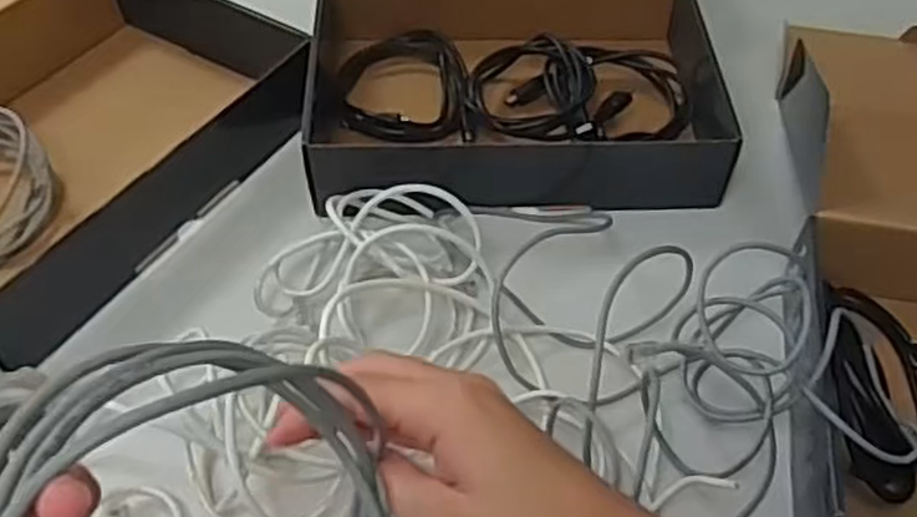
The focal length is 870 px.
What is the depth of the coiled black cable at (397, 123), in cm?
79.0
